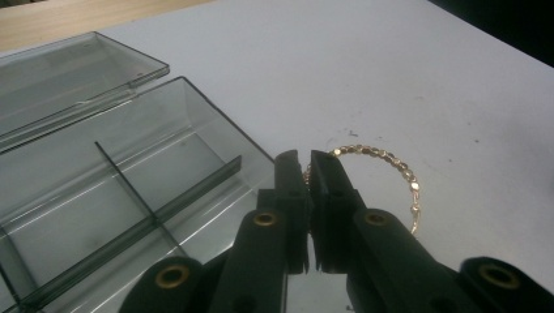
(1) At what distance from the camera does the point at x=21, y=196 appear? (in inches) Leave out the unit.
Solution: 6.1
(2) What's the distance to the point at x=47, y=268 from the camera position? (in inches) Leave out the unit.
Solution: 5.6
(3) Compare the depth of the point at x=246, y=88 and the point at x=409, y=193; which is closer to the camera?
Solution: point at x=409, y=193
